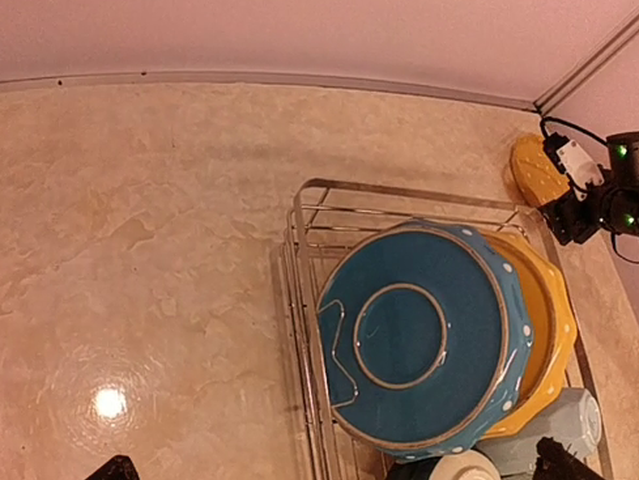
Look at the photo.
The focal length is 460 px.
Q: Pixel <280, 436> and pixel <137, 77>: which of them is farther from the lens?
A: The more distant is pixel <137, 77>.
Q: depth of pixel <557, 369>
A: Estimated at 0.315 metres.
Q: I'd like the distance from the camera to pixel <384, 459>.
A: Approximately 0.390 metres.
